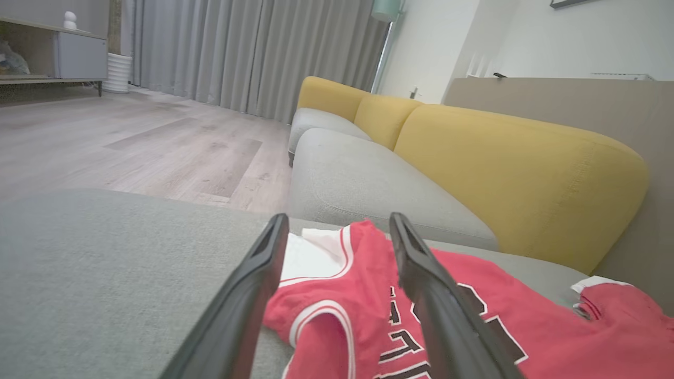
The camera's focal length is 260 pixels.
How far into the scene is the point at [447, 170], counting from the camera (cm)? Just the number.
Answer:
108.6
How far into the scene is the point at [353, 293], counting from the camera (cm)? Just the number.
Answer:
22.8
How far into the scene is the point at [149, 122], counting from the camera (cm)? Just the number.
Answer:
185.7
